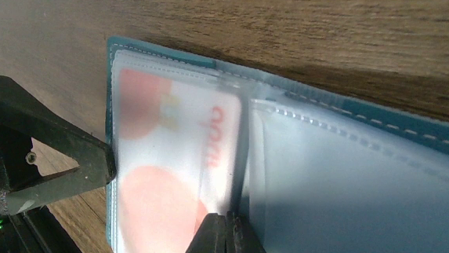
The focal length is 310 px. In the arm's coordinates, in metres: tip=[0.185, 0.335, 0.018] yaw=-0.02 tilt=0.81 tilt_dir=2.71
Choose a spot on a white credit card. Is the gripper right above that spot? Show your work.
White credit card: at (168, 169)
Spot straight below the gripper: (240, 224)
Offset right in the picture ≈ -0.021 m
Offset up in the picture ≈ 0.018 m
Picture right, in the arm's axes = (cos(yaw), sin(yaw)) = (cos(-0.02), sin(-0.02)) = (1.000, -0.020)
Picture up, in the arm's axes = (-sin(yaw), cos(yaw)) = (0.020, 1.000)
Move = offset right × picture right + offset up × picture up = -0.021 × (1.000, -0.020) + 0.018 × (0.020, 1.000) = (-0.021, 0.018) m
New position = tip + move = (0.185, 0.335) + (-0.021, 0.018) = (0.164, 0.353) m
Length of the move = √((-0.021)² + 0.018²) = 0.028 m
Lined up (within 0.02 m)? 0.028 ≥ 0.02, so no
